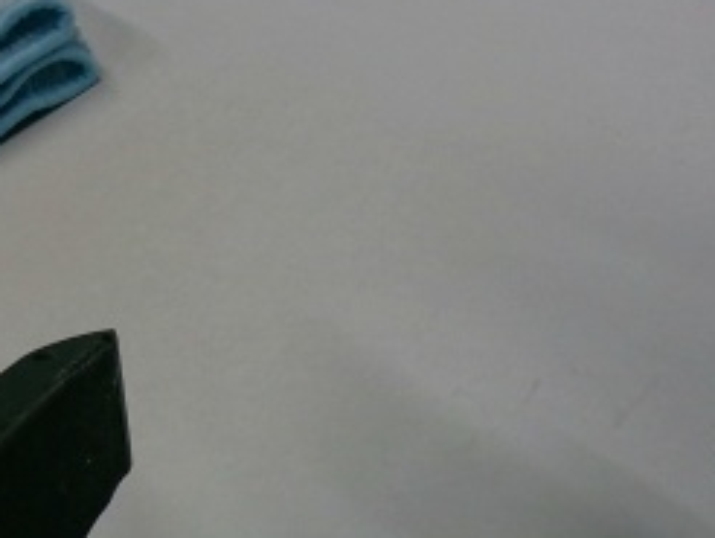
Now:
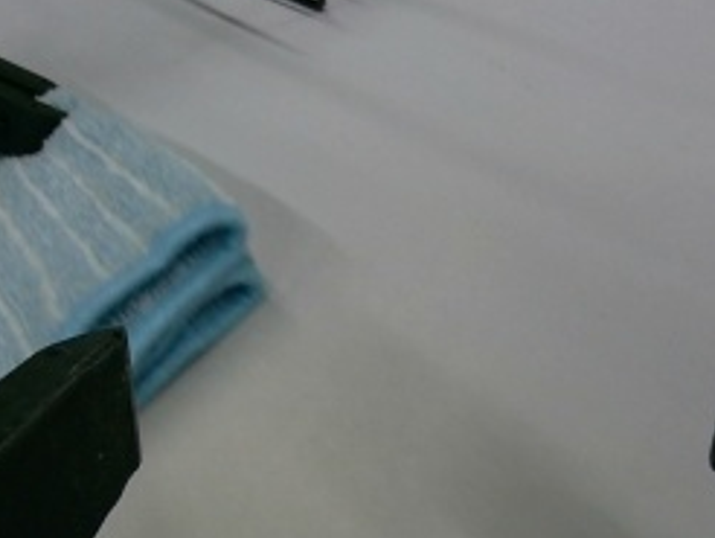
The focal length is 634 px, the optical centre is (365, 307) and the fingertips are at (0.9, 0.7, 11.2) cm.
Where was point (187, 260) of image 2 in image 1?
[24, 34]
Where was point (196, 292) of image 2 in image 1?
[31, 55]
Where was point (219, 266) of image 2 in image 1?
[51, 39]
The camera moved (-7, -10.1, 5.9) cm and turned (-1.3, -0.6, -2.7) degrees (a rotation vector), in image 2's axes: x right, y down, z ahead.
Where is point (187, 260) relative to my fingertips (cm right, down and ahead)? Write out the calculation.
Same point in image 1: (24, 34)
Lens distortion: small
With the camera's turn undone = (24, 34) rotated by (1.3, 0.6, 2.7) degrees = (43, 3)
Disparity in y = 3 - 260 = -257 px
Pixels from centre = 3 - 307 = -304 px
Depth = (focal length × move down - pixels from centre × move ahead) / disparity = (634 × (-10.1) - (-304) × 5.9) / (-257) = (-6403.4 - (-1793.6)) / (-257) = -4609.8 / (-257) = 17.9 cm
Right of the camera = (x - centre x) × depth / focal length = (187 - 365) × 17.9 / 634 = -5.0 cm
Down from the camera = (y - centre y) × depth / focal length = (260 - 307) × 17.9 / 634 = -1.3 cm
Offset = (right, down, depth) - fingertips = (-5.0, -1.3, 17.9) - (0.9, 0.7, 11.2) = (-5.9, -2.0, 6.7) cm
Would the fingertips close on that exact spot? no
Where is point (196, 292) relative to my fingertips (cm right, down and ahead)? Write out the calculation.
Same point in image 1: (31, 55)
Lens distortion: small
With the camera's turn undone = (31, 55) rotated by (1.3, 0.6, 2.7) degrees = (49, 24)
Disparity in y = 24 - 292 = -268 px
Pixels from centre = 24 - 307 = -283 px
Depth = (focal length × move down - pixels from centre × move ahead) / disparity = (634 × (-10.1) - (-283) × 5.9) / (-268) = (-6403.4 - (-1669.7)) / (-268) = -4733.7 / (-268) = 17.7 cm
Right of the camera = (x - centre x) × depth / focal length = (196 - 365) × 17.7 / 634 = -4.7 cm
Down from the camera = (y - centre y) × depth / focal length = (292 - 307) × 17.7 / 634 = -0.4 cm
Offset = (right, down, depth) - fingertips = (-4.7, -0.4, 17.7) - (0.9, 0.7, 11.2) = (-5.6, -1.1, 6.5) cm
Would the fingertips close on that exact spot? no
